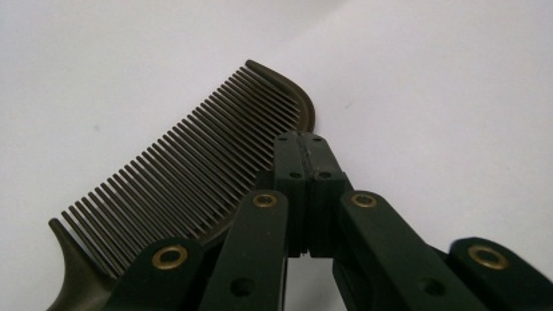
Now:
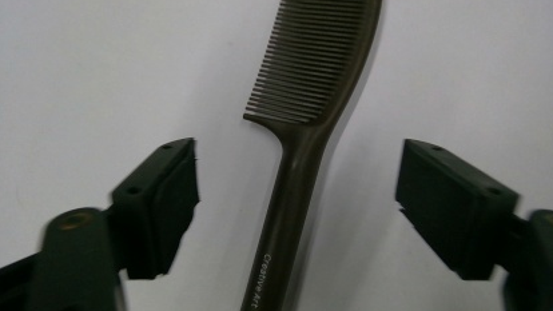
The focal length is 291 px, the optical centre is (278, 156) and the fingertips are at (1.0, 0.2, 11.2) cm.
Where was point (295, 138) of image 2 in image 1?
[80, 293]
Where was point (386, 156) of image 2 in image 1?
out of view
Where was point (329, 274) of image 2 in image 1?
out of view
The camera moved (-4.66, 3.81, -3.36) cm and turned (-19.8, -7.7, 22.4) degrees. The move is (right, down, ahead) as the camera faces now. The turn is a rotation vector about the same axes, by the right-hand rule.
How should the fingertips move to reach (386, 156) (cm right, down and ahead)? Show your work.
Same point in image 1: out of view, so can't triangulate
Estimated depth ≈ 14.0 cm
Right of the camera = (x - centre x) · depth / focal length = (386 - 278) · 14.0 / 291 = 5.2 cm
Down from the camera = (y - centre y) · depth / focal length = (156 - 156) · 14.0 / 291 = 0.0 cm
From the fingertips = (right, down, depth) - fingertips = (5.2, 0.0, 14.0) - (1.0, 0.2, 11.2) = (4.2, -0.2, 2.8) cm
Is that point where the fingertips would close? no
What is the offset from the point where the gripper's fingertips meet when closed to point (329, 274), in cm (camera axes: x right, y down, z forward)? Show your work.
Same point in image 1: out of view, so can't triangulate
Estimated depth ≈ 14.5 cm
Right of the camera = (x - centre x) · depth / focal length = (329 - 278) · 14.5 / 291 = 2.5 cm
Down from the camera = (y - centre y) · depth / focal length = (274 - 156) · 14.5 / 291 = 5.9 cm
From the fingertips = (right, down, depth) - fingertips = (2.5, 5.9, 14.5) - (1.0, 0.2, 11.2) = (1.5, 5.7, 3.3) cm
Is that point where the fingertips would close? no
